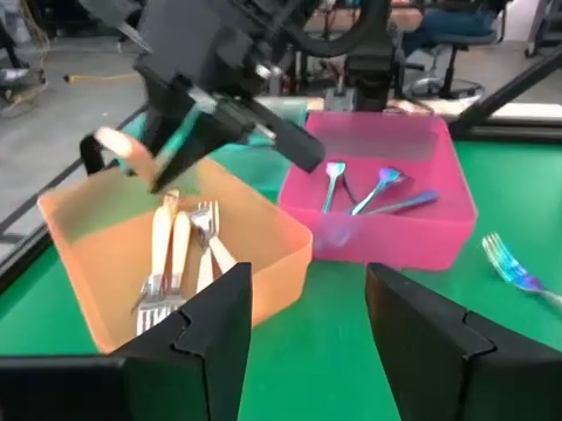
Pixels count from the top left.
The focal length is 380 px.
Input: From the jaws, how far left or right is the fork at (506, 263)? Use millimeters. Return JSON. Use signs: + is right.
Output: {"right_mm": 219}
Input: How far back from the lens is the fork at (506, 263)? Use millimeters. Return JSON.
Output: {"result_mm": 372}
